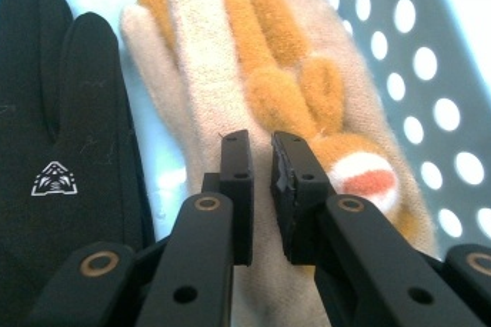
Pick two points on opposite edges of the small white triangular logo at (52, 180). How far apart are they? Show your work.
True span ≈ 1.2 cm
Edge pixels: (52, 162), (53, 193)
Apparent span = sqrt((53 - 52)^2 + (193 - 162)^2) = 31 px
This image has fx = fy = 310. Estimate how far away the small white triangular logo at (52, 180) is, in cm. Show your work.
Depth = focal length * true span / apparent span = 310 * 1.2 / 31 = 12.0 cm
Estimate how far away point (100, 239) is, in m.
0.117
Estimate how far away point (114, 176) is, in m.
0.124
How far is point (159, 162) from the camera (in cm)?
14.8
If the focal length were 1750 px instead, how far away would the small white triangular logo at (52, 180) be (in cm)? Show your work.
Depth = focal length * true span / apparent span = 1750 * 1.2 / 31 = 67.7 cm
